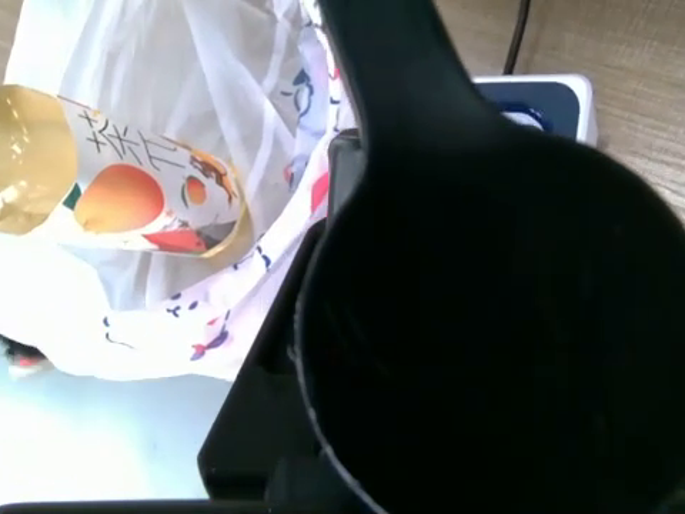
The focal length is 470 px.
(1) depth from camera for the surface at (96,150)
(Unit: centimeters) Leave out the unit.
Solution: 22.4
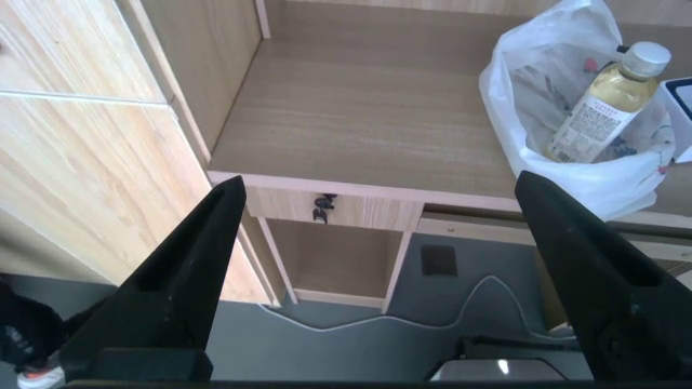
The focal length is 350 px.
(2) depth from camera for the surface at (358,359)
(Unit: centimeters) Leave out the unit.
Solution: 102.4
